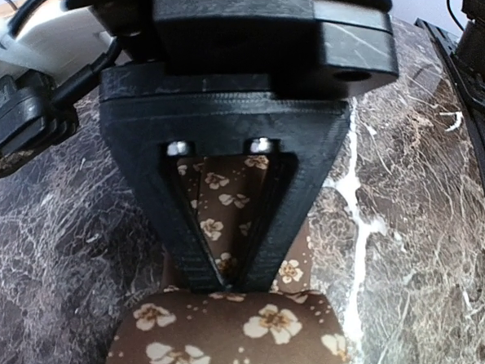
Q1. So is the fabric seen at (183,335) left of the fingers, or right of them?
A. left
B. right
A1. A

